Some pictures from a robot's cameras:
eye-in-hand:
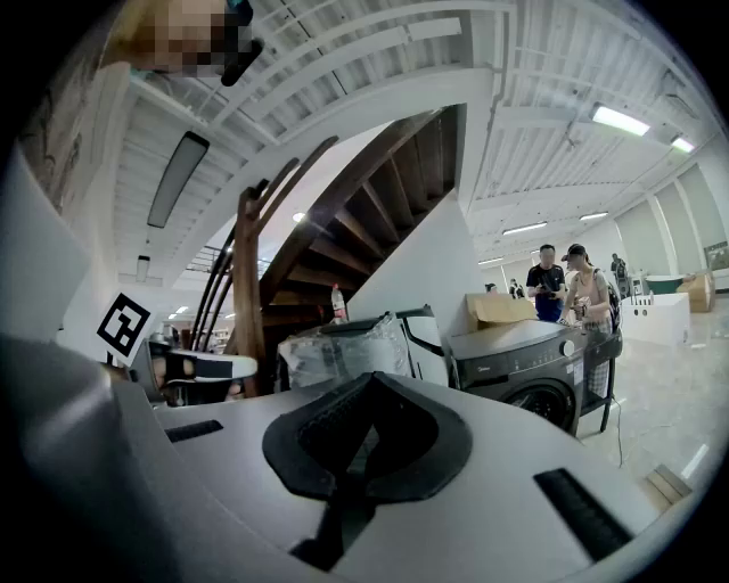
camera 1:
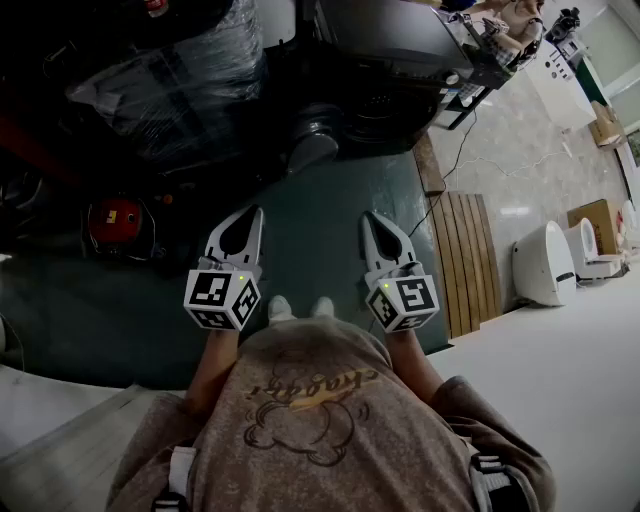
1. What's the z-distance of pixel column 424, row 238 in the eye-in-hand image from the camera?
2.02 m.
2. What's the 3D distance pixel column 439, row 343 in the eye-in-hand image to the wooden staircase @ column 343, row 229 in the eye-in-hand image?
1.29 m.
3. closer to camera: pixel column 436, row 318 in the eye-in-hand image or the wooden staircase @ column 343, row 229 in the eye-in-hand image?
The wooden staircase @ column 343, row 229 in the eye-in-hand image.
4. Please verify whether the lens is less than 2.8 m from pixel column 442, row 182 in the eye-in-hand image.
Yes.
